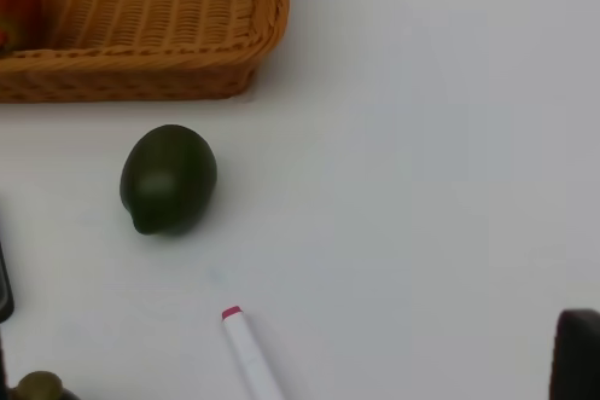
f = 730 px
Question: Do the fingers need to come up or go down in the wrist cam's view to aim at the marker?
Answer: Down

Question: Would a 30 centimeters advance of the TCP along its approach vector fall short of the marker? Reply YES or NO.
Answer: NO

